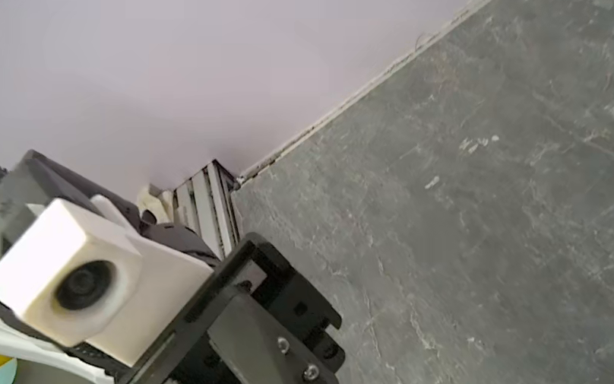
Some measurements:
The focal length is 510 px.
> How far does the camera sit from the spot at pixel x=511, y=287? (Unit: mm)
431mm
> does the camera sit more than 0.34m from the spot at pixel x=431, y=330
yes
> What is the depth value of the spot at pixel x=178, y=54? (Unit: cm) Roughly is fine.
61cm
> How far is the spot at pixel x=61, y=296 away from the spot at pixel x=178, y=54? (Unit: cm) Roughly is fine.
50cm
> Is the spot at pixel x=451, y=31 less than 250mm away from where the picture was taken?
no
